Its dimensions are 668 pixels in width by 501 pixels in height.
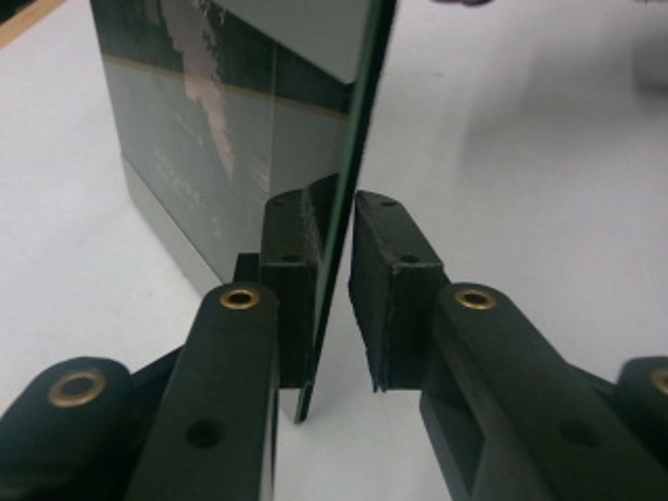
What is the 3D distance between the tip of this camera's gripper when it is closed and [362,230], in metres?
0.011

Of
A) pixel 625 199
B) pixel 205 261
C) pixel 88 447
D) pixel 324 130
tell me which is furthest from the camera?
pixel 625 199

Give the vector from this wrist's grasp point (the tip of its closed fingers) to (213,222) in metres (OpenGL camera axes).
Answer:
(-0.043, 0.006, -0.063)

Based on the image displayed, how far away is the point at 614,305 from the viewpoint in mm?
185

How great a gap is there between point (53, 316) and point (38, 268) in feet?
0.117

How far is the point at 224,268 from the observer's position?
0.174 m

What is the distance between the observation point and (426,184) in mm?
234

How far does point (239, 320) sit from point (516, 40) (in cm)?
31.0

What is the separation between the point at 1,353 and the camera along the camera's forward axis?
19.4 cm

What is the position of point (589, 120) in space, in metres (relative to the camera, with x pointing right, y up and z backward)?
(0.137, 0.070, -0.253)

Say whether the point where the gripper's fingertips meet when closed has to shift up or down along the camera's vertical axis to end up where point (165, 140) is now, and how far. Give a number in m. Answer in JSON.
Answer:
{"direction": "up", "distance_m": 0.042}

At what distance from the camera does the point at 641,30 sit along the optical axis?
0.299 metres

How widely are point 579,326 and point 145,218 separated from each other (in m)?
0.210

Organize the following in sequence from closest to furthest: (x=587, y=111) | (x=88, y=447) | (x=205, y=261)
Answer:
(x=88, y=447)
(x=205, y=261)
(x=587, y=111)

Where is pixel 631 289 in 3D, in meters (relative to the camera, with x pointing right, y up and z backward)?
(0.118, -0.015, -0.189)

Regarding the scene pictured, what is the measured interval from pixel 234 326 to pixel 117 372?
0.018 metres

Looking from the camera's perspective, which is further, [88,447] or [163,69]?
[163,69]

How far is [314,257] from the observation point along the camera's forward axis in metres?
0.088

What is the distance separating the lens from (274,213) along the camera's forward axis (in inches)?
3.97

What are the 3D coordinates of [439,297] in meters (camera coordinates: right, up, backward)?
(0.018, -0.008, -0.079)

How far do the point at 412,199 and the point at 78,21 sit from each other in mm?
369

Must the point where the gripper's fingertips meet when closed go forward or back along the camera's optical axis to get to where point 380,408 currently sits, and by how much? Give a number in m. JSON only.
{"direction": "forward", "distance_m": 0.060}

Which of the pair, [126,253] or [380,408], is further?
[126,253]

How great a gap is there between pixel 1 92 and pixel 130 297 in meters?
0.253

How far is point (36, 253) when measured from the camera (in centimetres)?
22.9

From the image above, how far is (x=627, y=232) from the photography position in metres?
0.206

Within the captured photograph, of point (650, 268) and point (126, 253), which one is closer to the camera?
point (650, 268)
